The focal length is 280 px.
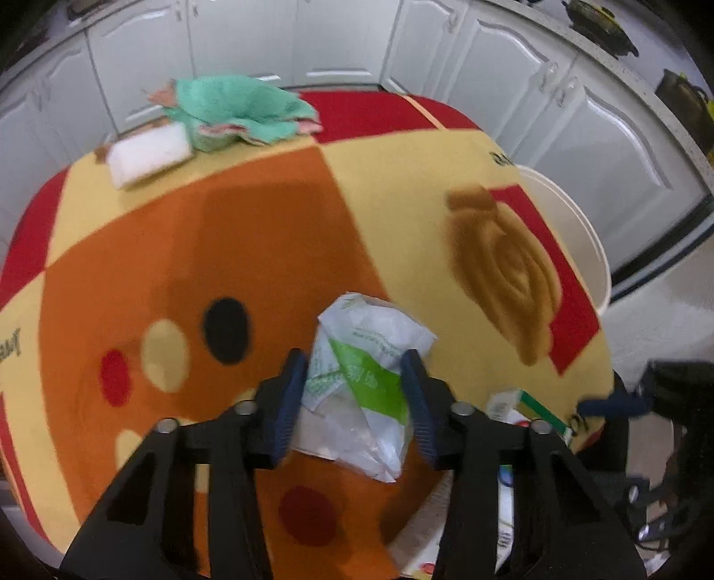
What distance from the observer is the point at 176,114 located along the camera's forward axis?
0.13 m

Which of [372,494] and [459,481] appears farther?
[372,494]

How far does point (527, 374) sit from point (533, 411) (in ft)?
0.14

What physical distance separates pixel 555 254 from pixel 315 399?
0.22 metres

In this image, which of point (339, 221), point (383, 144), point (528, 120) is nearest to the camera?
point (339, 221)

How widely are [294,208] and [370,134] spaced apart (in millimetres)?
107

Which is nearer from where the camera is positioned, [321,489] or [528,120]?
[321,489]

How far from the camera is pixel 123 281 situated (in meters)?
0.13

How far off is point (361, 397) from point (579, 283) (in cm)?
21.9

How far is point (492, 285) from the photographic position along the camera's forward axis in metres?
0.16

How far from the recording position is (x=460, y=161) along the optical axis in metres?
0.21

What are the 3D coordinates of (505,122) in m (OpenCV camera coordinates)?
(0.465, -0.518, 0.627)

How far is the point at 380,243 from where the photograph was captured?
0.534 feet

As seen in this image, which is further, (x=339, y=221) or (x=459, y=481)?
(x=339, y=221)

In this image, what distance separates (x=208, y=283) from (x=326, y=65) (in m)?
1.37

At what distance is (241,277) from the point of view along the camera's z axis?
0.459 ft

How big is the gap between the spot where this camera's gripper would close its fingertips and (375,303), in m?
0.03

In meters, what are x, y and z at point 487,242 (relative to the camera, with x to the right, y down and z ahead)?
(0.095, -0.035, 0.178)

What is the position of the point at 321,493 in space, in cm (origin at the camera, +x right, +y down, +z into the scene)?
(-1.5, 9.3, 10.2)

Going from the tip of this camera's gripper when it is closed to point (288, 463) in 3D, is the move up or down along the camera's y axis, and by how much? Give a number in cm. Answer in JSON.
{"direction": "down", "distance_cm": 4.3}

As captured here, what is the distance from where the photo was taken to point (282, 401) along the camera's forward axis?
0.08 m

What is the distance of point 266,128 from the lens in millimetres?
174

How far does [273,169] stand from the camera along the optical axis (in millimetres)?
175

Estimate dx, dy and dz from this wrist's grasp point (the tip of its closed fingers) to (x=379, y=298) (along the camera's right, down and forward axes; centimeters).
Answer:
(1.4, -3.1, 1.7)

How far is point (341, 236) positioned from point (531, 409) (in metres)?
0.14

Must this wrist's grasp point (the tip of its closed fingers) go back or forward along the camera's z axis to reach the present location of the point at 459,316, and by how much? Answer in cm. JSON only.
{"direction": "forward", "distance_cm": 2.0}

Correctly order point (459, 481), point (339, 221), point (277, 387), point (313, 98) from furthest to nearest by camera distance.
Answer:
point (313, 98), point (339, 221), point (277, 387), point (459, 481)
